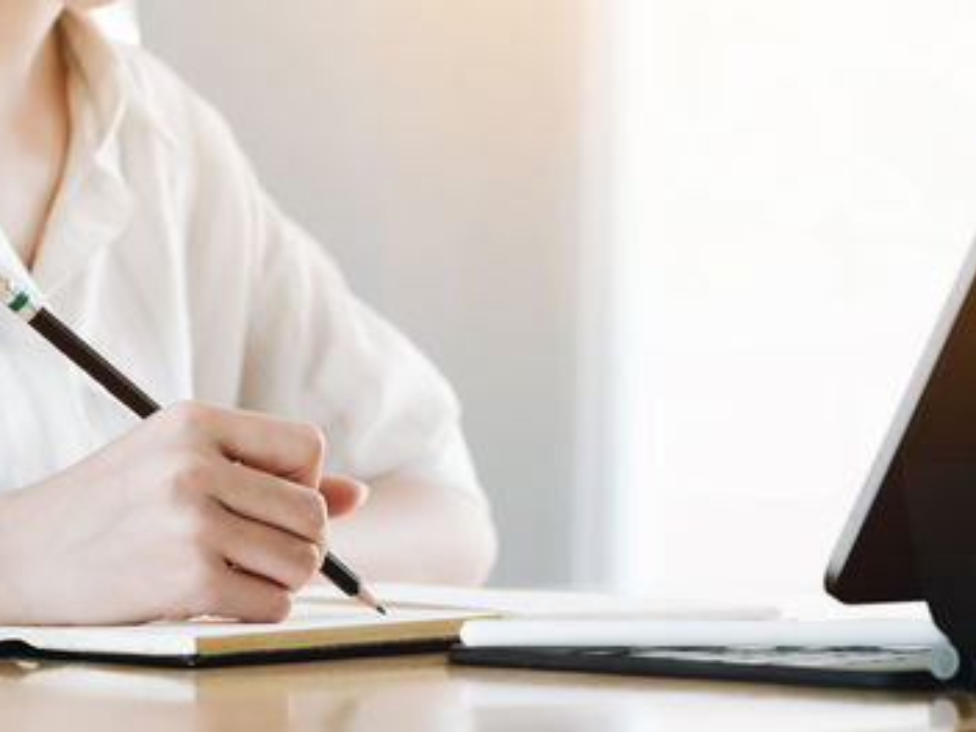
Work out how far the open notebook seen at (289, 636) is from the camera's viewpoint. Measure in inches. Tell me briefly.
Answer:
Approximately 38.7 inches.
Farther one, the pencil seen at (134, 400) or the keyboard seen at (733, 664)? Tell me briefly.
Answer:
I'd go with the pencil.
